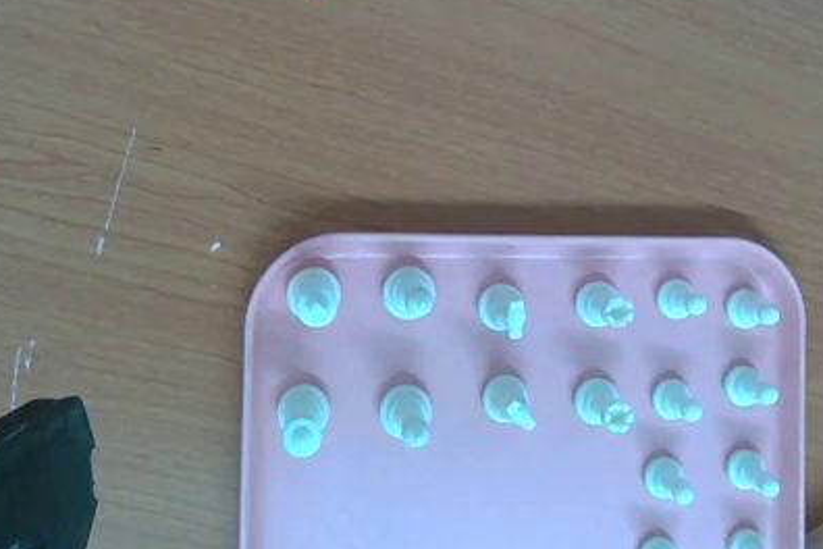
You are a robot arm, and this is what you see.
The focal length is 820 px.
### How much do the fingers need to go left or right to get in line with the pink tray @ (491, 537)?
Right by 1.0cm

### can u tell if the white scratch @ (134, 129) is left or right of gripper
Left

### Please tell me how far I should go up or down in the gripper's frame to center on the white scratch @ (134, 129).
Down by 4.4cm

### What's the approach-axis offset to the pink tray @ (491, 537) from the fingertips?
About 15.0cm

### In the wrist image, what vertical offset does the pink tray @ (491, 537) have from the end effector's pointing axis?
Down by 19.3cm

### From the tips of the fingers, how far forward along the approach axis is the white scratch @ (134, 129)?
About 20.0cm

